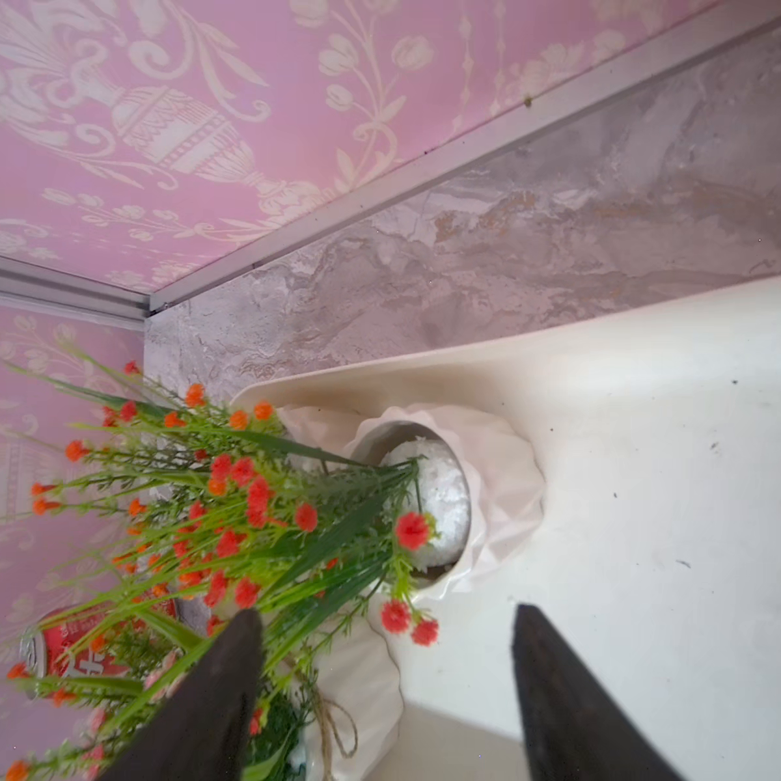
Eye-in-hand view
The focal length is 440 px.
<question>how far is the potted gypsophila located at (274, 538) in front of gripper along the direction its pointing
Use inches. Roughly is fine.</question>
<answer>2 in in the pointing direction.</answer>
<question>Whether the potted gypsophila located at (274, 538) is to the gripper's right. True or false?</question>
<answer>false</answer>
